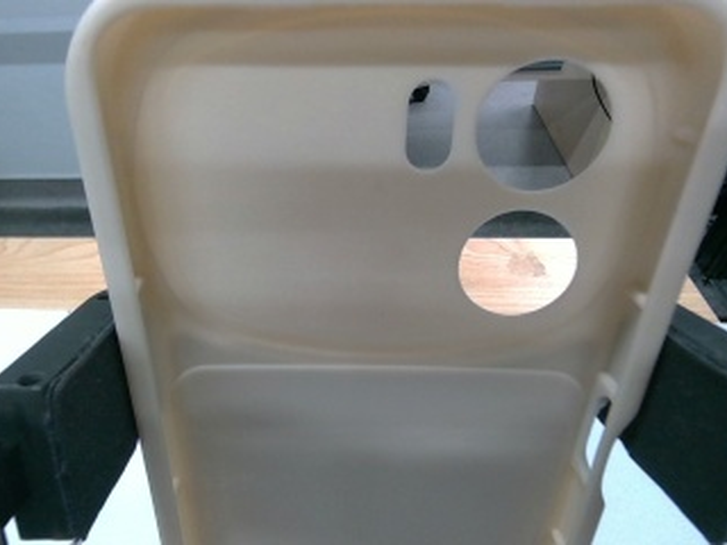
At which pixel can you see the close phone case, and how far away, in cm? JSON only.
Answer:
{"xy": [412, 282], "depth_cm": 7.3}

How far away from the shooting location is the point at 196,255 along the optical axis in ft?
0.224

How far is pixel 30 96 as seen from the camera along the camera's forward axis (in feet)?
4.099

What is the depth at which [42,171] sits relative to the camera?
141.4 centimetres

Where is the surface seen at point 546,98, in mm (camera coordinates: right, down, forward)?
(616, -589, 1721)

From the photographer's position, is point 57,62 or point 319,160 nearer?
point 319,160

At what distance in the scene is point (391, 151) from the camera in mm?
64

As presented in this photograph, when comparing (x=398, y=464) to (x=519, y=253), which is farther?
(x=519, y=253)

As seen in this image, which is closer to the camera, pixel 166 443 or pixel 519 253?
pixel 166 443

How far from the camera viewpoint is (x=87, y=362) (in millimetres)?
62

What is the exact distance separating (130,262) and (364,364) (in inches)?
1.50

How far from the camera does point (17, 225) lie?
1376 mm

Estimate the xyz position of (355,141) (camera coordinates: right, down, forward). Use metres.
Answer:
(-0.001, -0.016, 0.062)

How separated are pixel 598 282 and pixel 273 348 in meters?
0.049

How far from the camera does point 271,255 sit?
6.9cm

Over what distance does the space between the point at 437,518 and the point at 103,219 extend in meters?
0.078

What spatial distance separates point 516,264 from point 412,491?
27.7cm

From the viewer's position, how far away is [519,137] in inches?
66.61
